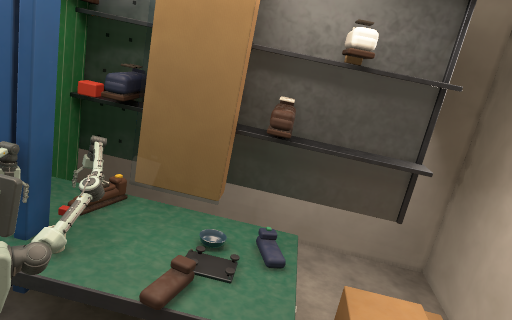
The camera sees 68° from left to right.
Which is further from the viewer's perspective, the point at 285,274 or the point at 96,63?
the point at 96,63

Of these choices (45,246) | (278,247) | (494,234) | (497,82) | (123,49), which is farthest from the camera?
(497,82)

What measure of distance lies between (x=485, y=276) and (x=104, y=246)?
2.641 meters

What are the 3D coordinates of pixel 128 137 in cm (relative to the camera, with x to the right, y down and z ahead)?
(-92.9, -16.4, 275.9)

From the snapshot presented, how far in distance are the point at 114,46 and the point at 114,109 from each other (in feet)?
1.428

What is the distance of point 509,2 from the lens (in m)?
3.157

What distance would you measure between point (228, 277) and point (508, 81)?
2804 mm

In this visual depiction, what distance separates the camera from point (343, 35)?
7.891 feet

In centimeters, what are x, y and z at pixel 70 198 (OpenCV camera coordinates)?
(-110.7, 23.0, 226.0)

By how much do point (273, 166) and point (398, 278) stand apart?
1.922 metres

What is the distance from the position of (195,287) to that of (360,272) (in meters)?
2.358

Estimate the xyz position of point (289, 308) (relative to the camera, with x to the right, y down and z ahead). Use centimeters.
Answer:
(14.8, 65.8, 167.8)

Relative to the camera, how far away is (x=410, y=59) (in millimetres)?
2392

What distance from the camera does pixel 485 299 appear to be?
2.727m

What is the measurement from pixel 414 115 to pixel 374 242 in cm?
177.5

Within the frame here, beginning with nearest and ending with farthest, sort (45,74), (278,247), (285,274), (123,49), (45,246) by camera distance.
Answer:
(45,246), (45,74), (285,274), (278,247), (123,49)

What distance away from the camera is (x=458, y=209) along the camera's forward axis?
134.53 inches

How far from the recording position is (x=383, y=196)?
2.636m

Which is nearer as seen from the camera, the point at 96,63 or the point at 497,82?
the point at 96,63

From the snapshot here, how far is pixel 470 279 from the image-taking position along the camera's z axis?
2.975 m

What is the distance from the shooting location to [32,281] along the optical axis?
1557 millimetres

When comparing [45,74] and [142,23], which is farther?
[142,23]

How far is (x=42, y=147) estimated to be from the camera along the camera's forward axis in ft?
5.677
